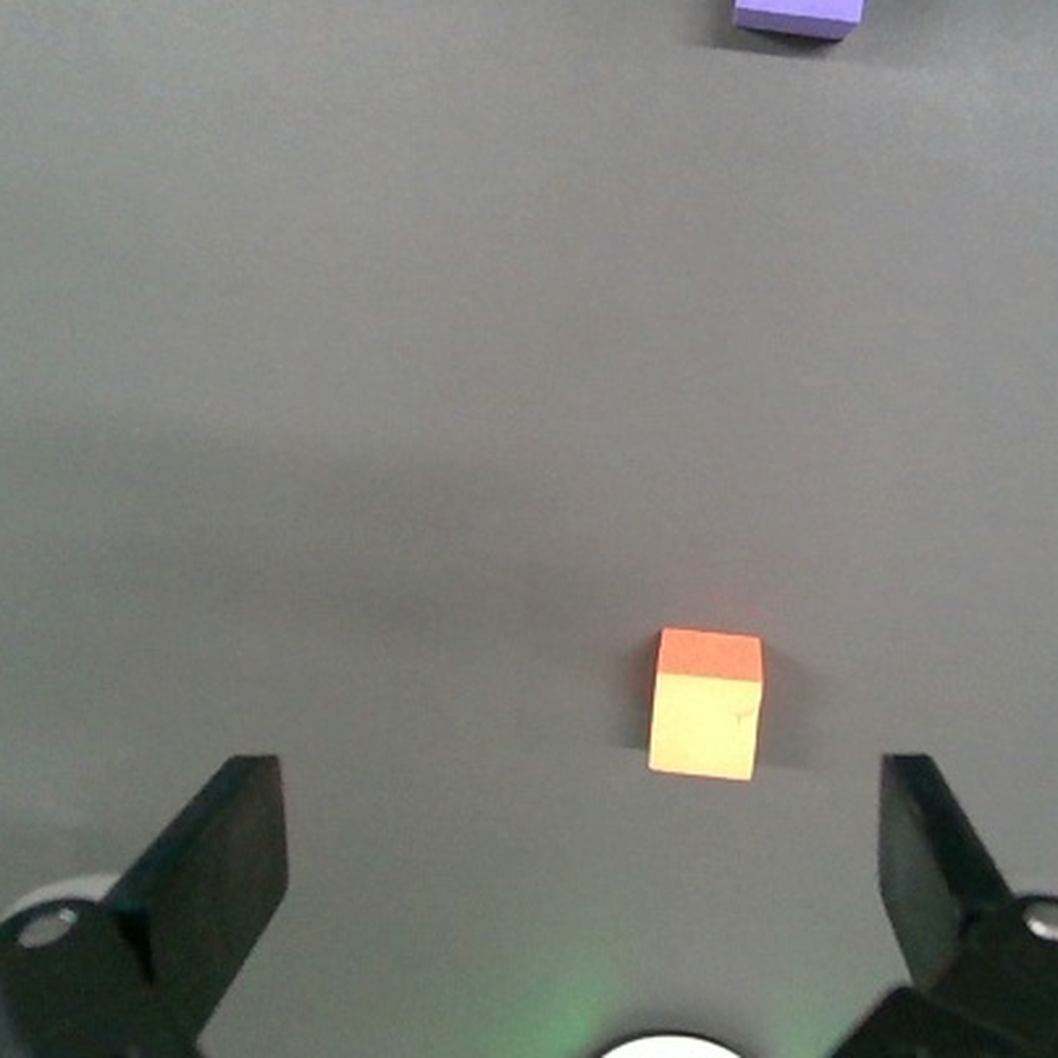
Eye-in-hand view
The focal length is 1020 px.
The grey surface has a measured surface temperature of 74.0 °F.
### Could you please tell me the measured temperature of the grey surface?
74.0 °F

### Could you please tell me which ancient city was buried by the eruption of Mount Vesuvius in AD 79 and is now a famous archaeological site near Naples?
Pompeii

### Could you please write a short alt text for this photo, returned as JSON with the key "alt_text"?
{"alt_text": "Two small coloured blocks on a plain grey surface, seen from above between the dark fingers of a gripper"}

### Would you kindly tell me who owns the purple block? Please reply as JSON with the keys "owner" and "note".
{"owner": null, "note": "The photo doesn't show who owns the purple block, so I can't tell."}

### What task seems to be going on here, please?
Picking up a block

